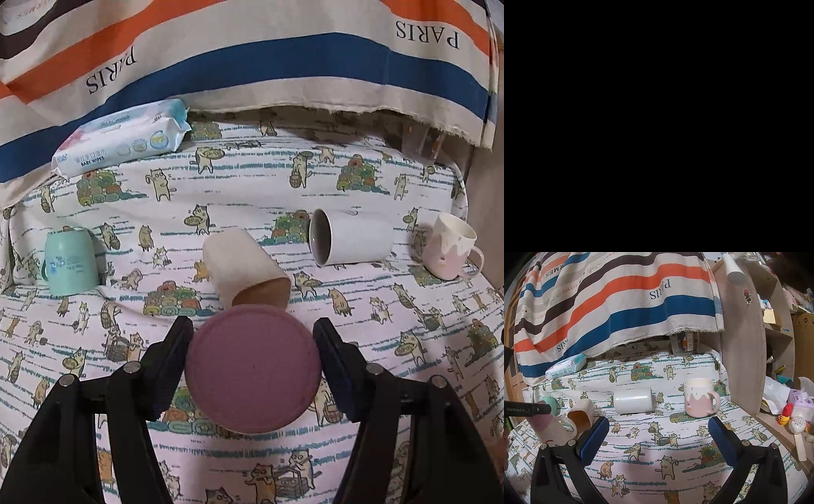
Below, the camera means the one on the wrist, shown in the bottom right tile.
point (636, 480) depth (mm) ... 141
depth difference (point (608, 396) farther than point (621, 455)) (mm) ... 228
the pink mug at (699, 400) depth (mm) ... 280
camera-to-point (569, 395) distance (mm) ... 406
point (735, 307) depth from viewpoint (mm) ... 249
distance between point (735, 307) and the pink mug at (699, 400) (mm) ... 301
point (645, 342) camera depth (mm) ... 532
